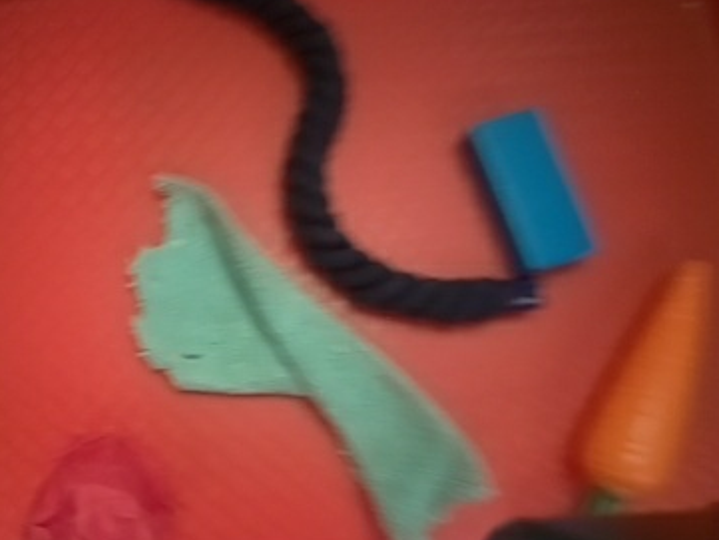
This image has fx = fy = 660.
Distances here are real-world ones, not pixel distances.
The estimated distance from pixel (295, 503) to pixel (110, 395) is 8.1 centimetres.
Measured in 3D, the distance from pixel (321, 88) to pixel (648, 431) is 17.3 centimetres.
The z-distance from the camera to pixel (303, 50) is 26.7 centimetres.
From the look of it, pixel (110, 395) is 23.4 centimetres from the camera.
From the look of it, pixel (580, 248) is 26.2 centimetres from the camera.
